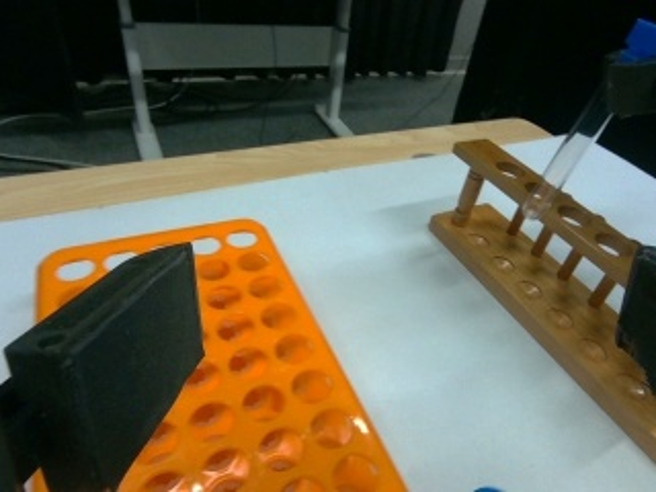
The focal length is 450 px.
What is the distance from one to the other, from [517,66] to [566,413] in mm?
1357

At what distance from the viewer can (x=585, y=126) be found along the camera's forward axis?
0.221m

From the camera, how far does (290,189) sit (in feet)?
1.365

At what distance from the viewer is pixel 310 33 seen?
171.2 centimetres

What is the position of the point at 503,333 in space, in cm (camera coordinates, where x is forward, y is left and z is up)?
(30.5, -12.4, -6.2)

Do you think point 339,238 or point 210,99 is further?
point 210,99

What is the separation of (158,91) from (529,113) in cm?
152.0

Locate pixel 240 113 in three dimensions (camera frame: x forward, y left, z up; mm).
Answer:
(1951, 370, 568)

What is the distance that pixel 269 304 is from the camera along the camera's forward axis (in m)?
0.242

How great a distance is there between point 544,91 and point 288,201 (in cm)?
123.6

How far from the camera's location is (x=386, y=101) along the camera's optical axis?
7.421 ft

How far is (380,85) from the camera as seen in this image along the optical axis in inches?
95.23

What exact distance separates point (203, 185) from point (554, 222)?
0.316m

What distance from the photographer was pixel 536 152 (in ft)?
1.756

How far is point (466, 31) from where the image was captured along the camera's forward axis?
8.535 ft

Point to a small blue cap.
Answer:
[486, 490]

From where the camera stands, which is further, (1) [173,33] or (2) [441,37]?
(2) [441,37]
